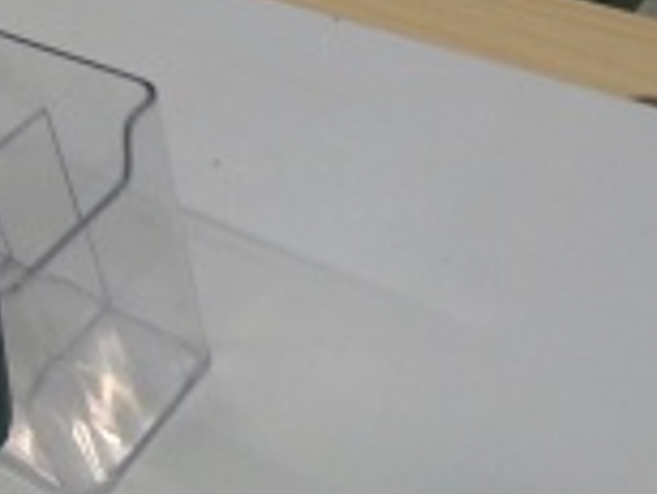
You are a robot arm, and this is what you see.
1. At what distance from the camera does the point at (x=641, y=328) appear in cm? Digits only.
29.0
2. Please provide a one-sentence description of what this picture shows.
A transparent, open-topped container stands at the left on a white surface, with a light wood-coloured strip visible at the upper right.
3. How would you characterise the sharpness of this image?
The image is somewhat blurry and lacks fine detail.
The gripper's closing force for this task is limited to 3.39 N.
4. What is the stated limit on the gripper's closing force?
The closing force is limited to 3.39 N.
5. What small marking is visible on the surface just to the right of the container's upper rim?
A small dark speck
